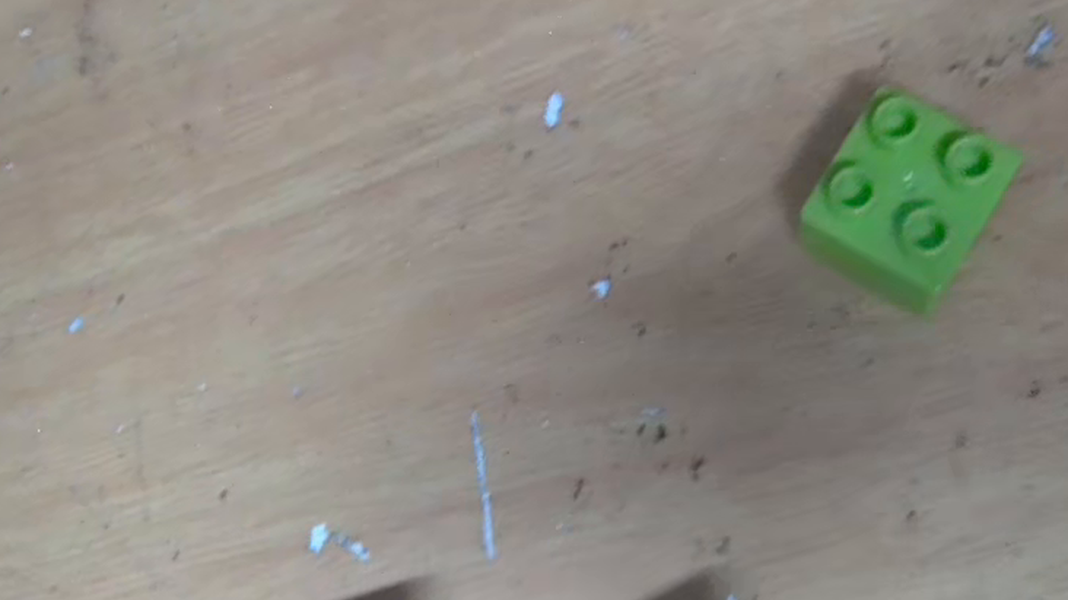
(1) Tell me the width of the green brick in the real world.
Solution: The green brick: about 31 millimetres.
